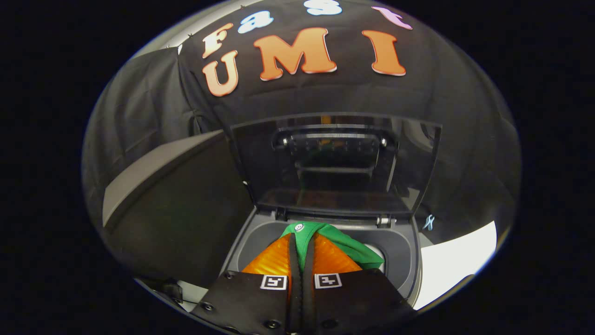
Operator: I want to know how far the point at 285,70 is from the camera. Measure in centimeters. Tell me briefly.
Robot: The z-distance from the camera to the point at 285,70 is 56.2 cm.
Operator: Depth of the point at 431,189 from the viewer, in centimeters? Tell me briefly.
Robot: Seen from the camera, the point at 431,189 lies at a depth of 70.8 cm.
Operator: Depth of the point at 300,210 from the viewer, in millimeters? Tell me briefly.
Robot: The point at 300,210 has a depth from the camera of 327 mm.
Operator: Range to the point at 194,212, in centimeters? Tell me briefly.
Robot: In this image, the depth of the point at 194,212 is roughly 22.1 cm.
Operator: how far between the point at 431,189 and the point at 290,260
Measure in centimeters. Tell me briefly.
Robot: A string stretched from the point at 431,189 to the point at 290,260 would measure 104.8 cm.
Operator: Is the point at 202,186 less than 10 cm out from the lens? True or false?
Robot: false
